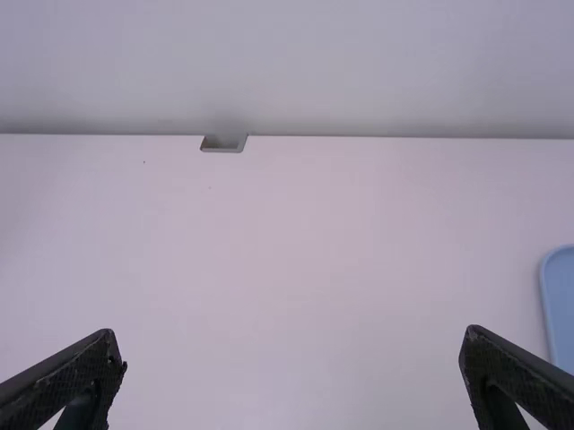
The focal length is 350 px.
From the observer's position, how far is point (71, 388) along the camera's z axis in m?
0.075

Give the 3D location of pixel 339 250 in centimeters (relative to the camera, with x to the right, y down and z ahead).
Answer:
(5.3, 3.2, 36.6)

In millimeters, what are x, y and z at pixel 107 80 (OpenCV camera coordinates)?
(-251, -193, 483)

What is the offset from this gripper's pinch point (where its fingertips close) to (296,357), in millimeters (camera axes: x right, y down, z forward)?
(7, 90, 221)

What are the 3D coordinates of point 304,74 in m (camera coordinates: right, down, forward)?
(0.019, -0.172, 0.418)

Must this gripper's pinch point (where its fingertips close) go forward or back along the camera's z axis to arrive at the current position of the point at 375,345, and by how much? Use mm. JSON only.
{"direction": "forward", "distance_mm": 214}

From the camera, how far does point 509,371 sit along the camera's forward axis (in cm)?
7.3

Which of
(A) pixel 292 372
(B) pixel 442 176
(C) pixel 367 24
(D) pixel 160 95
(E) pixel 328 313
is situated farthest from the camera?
(D) pixel 160 95

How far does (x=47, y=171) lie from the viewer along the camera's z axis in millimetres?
523

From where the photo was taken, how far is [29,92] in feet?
1.755

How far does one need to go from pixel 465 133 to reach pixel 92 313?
0.487 meters

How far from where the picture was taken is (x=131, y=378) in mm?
332

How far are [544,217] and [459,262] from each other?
0.328 feet

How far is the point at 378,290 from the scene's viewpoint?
0.336 meters

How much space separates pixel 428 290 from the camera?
0.327 m

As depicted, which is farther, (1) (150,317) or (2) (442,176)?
(2) (442,176)

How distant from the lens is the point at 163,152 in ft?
1.640

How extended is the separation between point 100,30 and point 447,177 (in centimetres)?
44.5

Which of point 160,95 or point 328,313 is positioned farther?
point 160,95

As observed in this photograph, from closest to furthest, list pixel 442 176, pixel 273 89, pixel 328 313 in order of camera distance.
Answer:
pixel 328 313
pixel 442 176
pixel 273 89

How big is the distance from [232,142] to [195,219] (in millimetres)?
132

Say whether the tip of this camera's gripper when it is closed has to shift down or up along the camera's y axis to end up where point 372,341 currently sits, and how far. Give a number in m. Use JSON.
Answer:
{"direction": "down", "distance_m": 0.074}

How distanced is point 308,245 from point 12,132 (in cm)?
60.6

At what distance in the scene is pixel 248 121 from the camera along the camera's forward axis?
0.495 metres

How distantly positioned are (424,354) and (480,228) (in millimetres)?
141

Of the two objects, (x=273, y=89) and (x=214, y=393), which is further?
(x=273, y=89)

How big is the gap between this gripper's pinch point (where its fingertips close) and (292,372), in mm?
237
